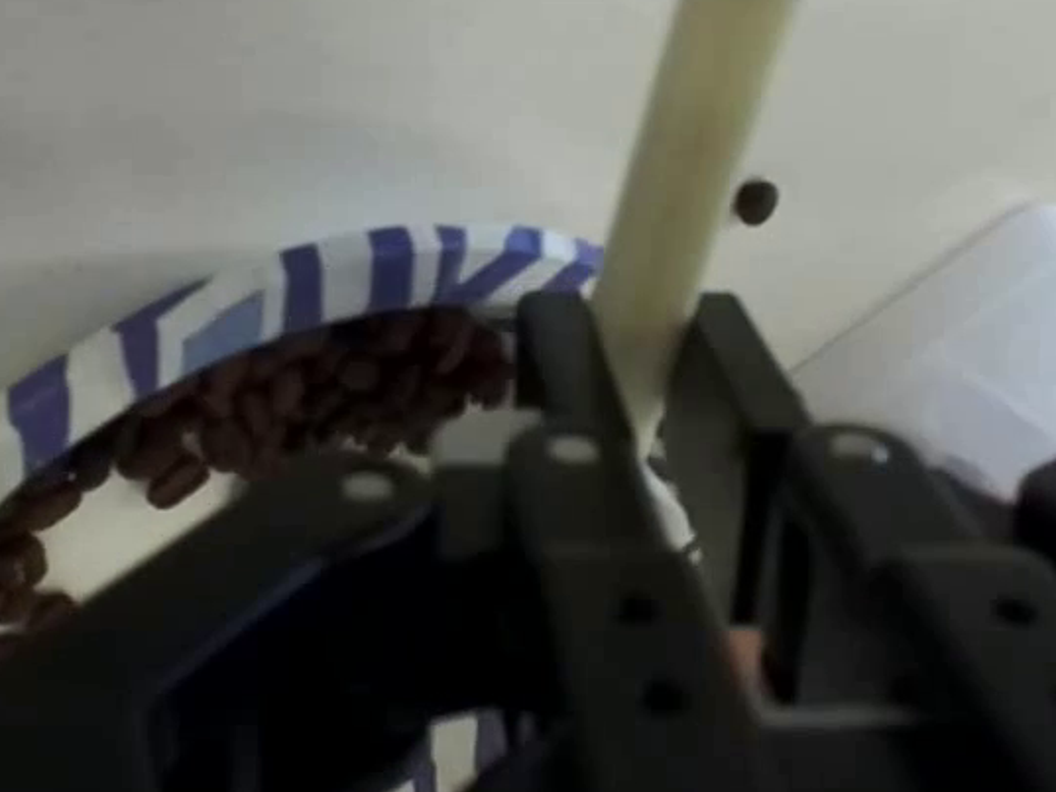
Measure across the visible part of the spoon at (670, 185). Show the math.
Real span: about 1.1 cm
Opposite edges: (625, 172), (729, 203)
Span in the image = sqrt((729 - 625)^2 + (203 - 172)^2) = 109 px
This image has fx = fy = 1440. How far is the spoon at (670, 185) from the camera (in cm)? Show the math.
Distance = focal length * real span / span in the image = 1440 * 1.1 / 109 = 14.5 cm
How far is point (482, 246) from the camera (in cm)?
20.0
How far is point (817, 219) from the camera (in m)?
0.264
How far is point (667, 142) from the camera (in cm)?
15.1
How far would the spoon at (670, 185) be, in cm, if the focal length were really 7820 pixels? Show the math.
Distance = focal length * real span / span in the image = 7820 * 1.1 / 109 = 78.9 cm
